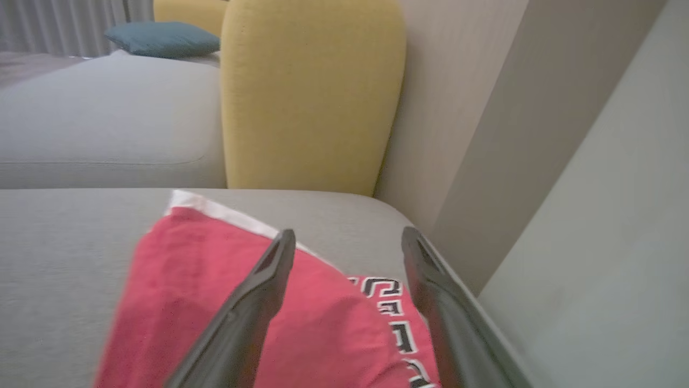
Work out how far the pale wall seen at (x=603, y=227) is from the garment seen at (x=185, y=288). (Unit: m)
0.557 metres
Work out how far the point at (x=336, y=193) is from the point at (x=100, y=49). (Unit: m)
3.727 metres
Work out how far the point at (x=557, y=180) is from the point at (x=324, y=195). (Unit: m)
0.424 metres
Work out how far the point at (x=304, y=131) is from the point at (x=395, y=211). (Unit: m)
0.207 metres
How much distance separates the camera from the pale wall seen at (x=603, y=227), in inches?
That's 15.8 inches.
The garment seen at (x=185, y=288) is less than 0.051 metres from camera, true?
no
